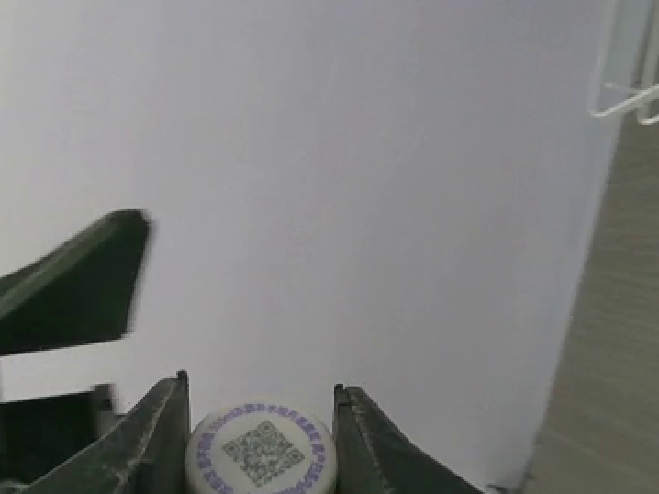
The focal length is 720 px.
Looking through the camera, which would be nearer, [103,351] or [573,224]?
[103,351]

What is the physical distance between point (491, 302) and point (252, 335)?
27.6cm

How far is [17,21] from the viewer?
726mm

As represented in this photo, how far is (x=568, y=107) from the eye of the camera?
839 mm

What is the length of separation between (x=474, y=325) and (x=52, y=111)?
51.7 centimetres

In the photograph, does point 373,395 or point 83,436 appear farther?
point 373,395

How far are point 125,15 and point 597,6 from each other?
512mm

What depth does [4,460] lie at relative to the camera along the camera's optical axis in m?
0.249

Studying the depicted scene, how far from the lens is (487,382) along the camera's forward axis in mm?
842

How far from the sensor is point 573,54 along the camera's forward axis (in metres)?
0.836

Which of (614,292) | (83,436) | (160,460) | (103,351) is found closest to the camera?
(160,460)

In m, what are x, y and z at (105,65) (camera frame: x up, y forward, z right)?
(0.186, 0.745, -0.232)

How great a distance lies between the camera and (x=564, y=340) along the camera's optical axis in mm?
773

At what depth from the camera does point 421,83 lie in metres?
0.807

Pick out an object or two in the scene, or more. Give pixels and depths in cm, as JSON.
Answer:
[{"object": "white cap", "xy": [261, 482], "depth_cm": 12.4}]

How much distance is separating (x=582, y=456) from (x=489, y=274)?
0.760 feet

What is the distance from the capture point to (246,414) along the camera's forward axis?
5.35 inches

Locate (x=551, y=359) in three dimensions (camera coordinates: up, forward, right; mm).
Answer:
(-133, 854, 260)
